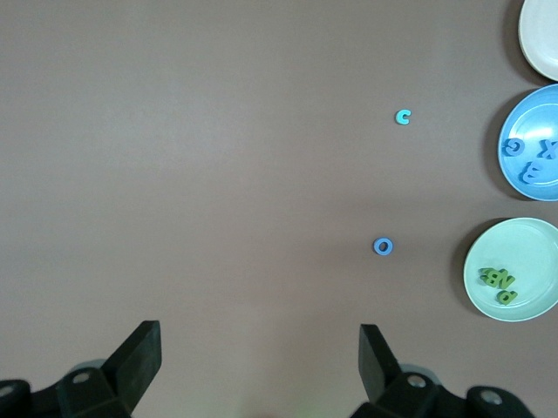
In the comparison between pixel (85, 382) and pixel (462, 225), the closer to the camera is pixel (85, 382).
The camera's distance to pixel (78, 294) comes out to 0.651m.
In camera coordinates, pixel (116, 158) has a depth of 0.609m.
Pixel (455, 14) lies at roughly 0.567m from the camera.
The vector from pixel (78, 294) to pixel (116, 158) has a length of 0.279m.
